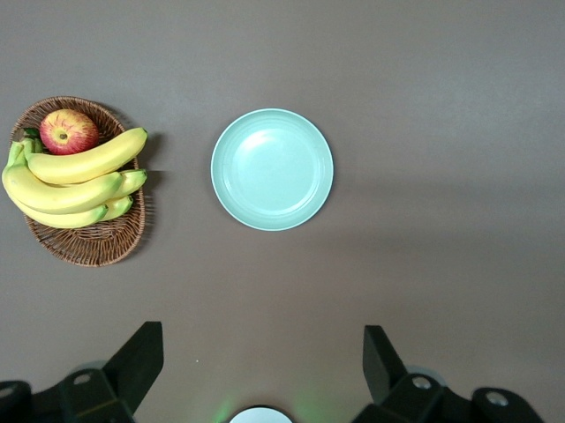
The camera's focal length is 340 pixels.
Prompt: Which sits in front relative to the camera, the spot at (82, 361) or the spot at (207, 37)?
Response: the spot at (207, 37)

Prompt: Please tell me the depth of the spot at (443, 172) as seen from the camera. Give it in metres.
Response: roughly 0.580 metres

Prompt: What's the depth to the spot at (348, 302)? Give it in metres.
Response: roughly 0.633 metres

